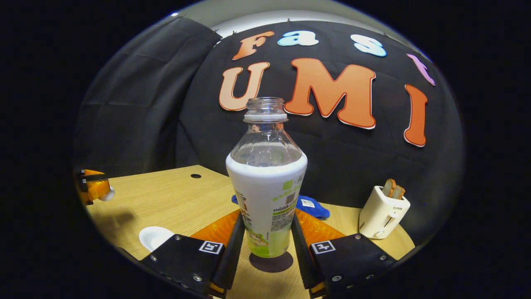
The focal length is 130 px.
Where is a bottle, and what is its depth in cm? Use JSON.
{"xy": [266, 161], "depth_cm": 7.5}
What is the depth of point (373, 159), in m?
0.295
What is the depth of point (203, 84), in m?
0.578
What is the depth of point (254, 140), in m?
0.083
